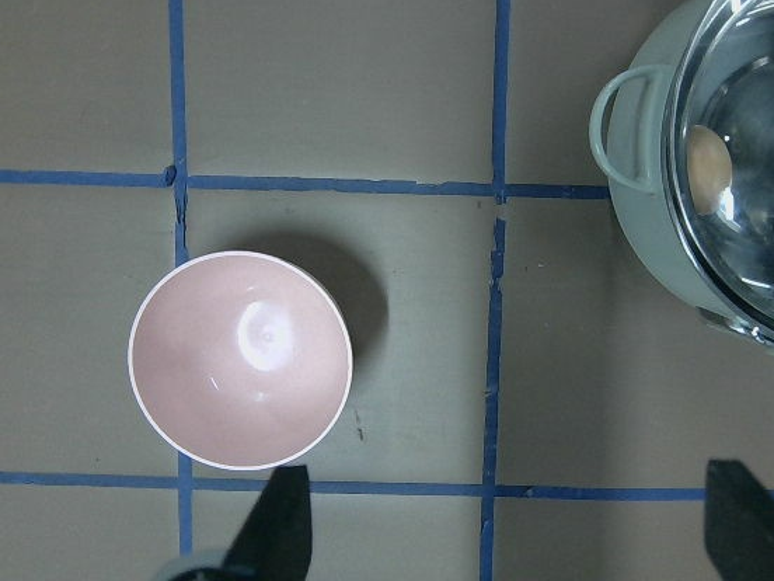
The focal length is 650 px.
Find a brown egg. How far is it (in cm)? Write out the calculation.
Location: (708, 159)
Edges: (709, 129), (709, 212)
Span in pixels = 212 - 129 = 83 px
Actual span: about 5.3 cm
Distance from the camera = focal length * actual span / span in pixels = 650 * 5.3 / 83 = 41.5 cm
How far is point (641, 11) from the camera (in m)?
0.47
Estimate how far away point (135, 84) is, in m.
0.48
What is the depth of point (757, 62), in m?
0.44
